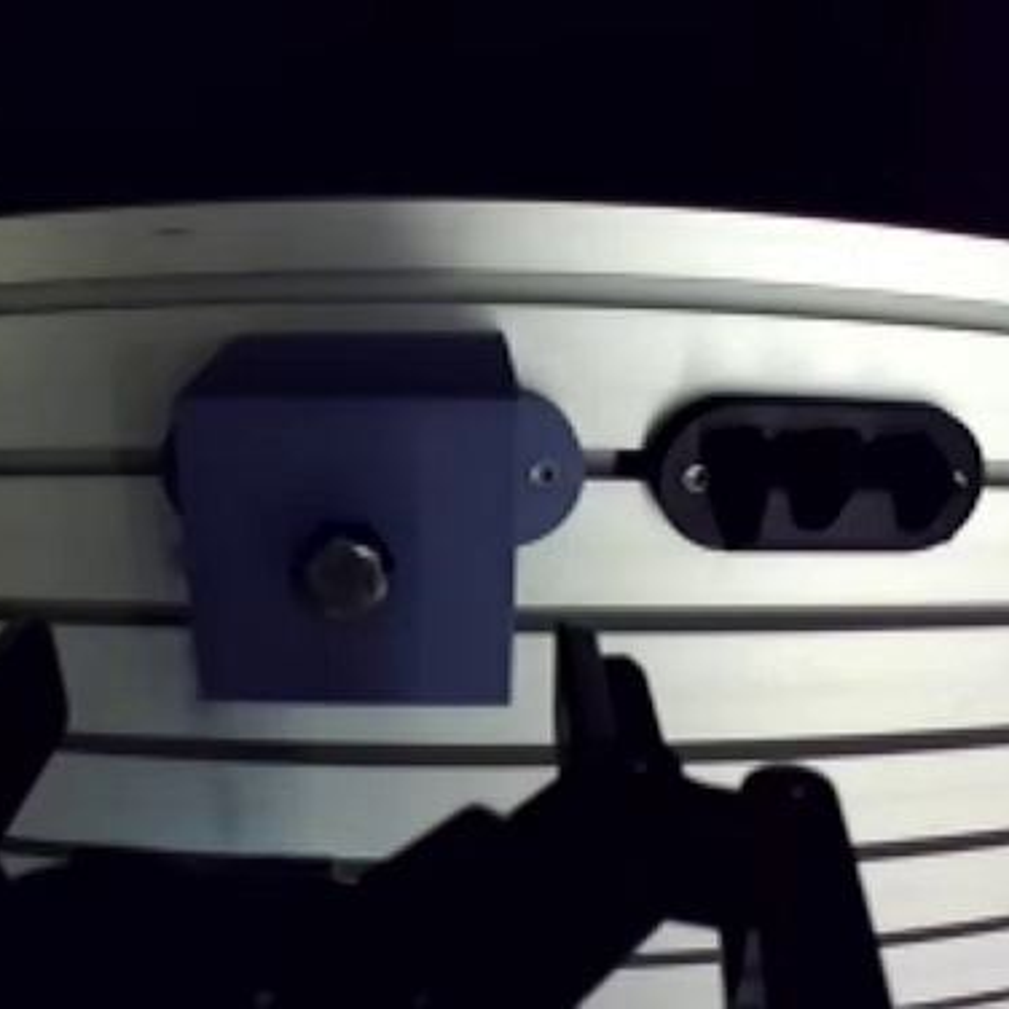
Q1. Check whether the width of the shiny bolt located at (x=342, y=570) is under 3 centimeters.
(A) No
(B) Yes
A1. (B)

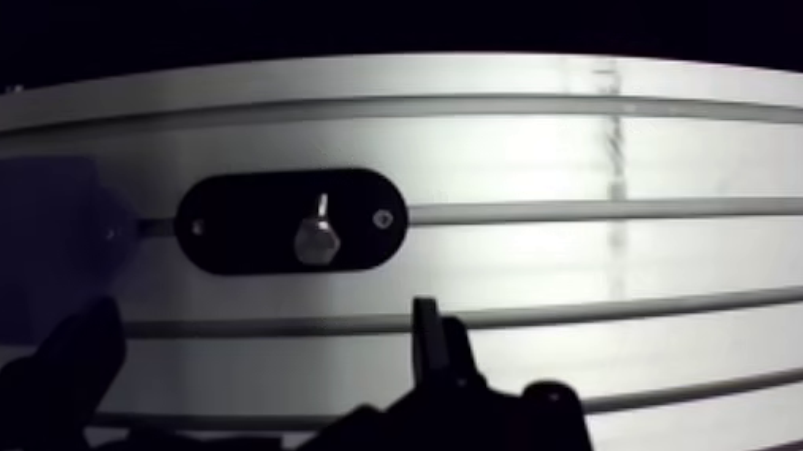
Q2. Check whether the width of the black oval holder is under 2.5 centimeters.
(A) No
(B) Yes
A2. (A)

